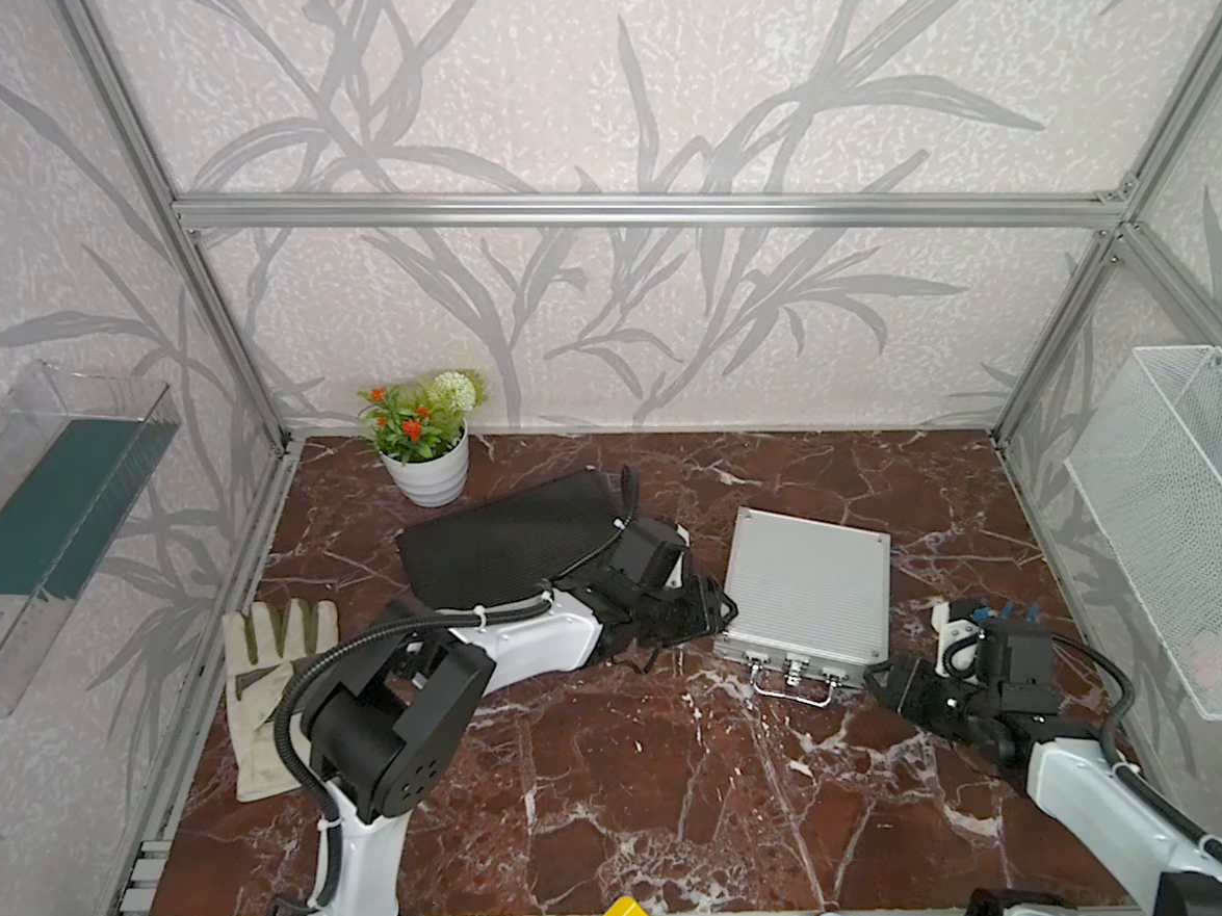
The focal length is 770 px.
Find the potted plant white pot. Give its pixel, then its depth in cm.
(419, 427), 102.9 cm
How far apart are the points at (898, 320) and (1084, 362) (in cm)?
26.3
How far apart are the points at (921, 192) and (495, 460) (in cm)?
70.0
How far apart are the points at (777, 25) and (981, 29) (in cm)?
22.0
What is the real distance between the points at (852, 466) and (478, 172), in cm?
68.6
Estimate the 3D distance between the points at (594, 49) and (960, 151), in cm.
45.6
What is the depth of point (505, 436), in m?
1.243
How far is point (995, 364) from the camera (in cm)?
117.6
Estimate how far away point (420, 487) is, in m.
1.090
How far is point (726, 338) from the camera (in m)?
1.146
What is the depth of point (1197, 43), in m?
0.830
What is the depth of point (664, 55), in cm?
84.5
